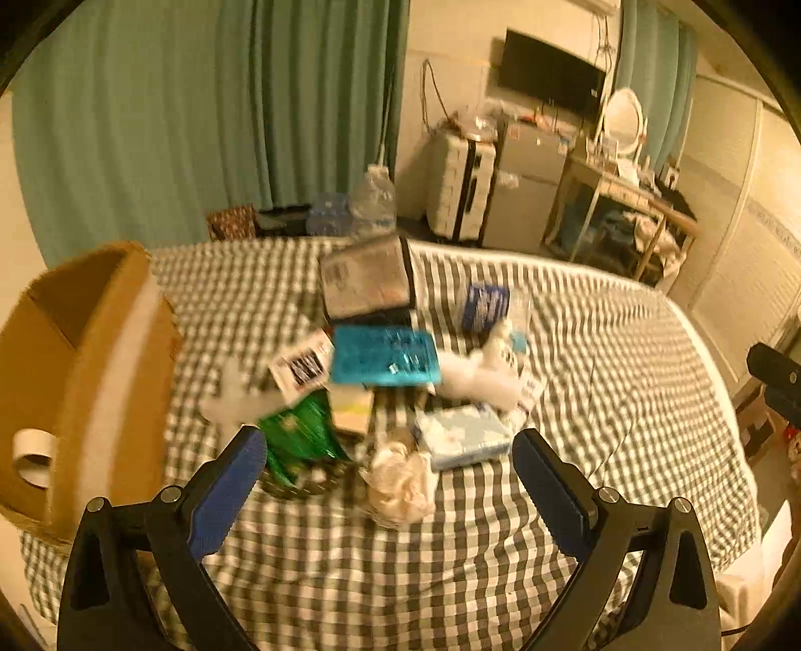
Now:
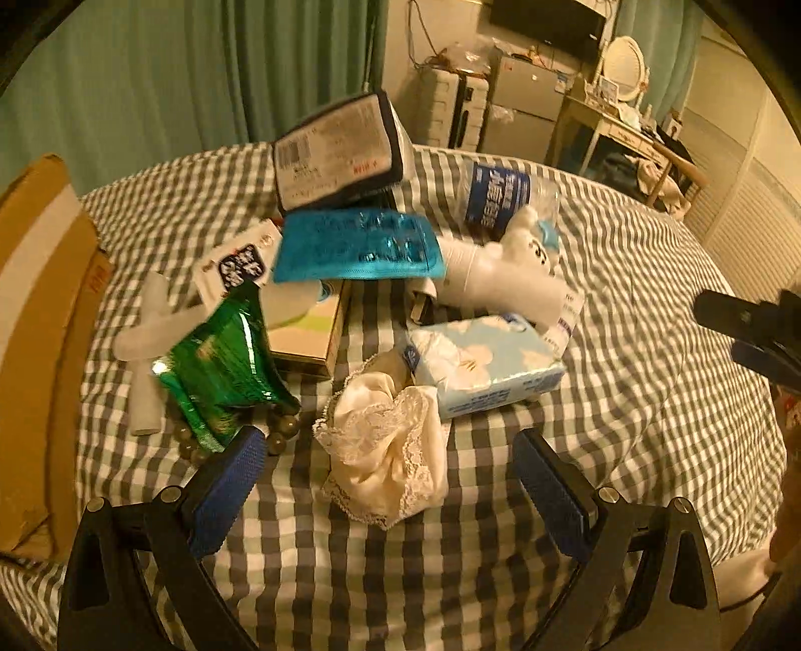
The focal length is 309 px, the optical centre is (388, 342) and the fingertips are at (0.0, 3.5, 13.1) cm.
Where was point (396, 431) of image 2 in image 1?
[407, 476]
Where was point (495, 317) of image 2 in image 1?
[472, 407]
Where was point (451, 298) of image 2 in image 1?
[445, 392]
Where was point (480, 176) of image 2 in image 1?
[472, 295]
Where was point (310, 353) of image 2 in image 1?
[356, 428]
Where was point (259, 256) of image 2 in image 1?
[319, 360]
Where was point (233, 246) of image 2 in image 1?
[297, 348]
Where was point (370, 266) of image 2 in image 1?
[394, 375]
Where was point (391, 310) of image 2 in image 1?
[405, 398]
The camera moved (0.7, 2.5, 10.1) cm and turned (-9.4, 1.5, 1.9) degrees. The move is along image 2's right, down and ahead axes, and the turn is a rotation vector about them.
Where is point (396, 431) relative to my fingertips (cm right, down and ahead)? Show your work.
In image 1: (407, 476)
Lens distortion: too large to triangulate
Depth ≈ 10.9 cm
Right of the camera ≈ 0.3 cm
Down from the camera ≈ 3.3 cm
Offset = (right, down, depth) - fingertips = (0.3, 3.3, 10.9) - (0.0, 3.5, 13.1) = (0.3, -0.2, -2.2) cm
Would closing now pinch that exact spot? yes
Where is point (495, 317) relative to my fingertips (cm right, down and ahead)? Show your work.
In image 1: (472, 407)
Lens distortion: too large to triangulate
Depth ≈ 15.7 cm
Right of the camera ≈ 5.7 cm
Down from the camera ≈ -1.3 cm
Offset = (right, down, depth) - fingertips = (5.7, -1.3, 15.7) - (0.0, 3.5, 13.1) = (5.7, -4.8, 2.6) cm
Would closing now pinch that exact spot? no
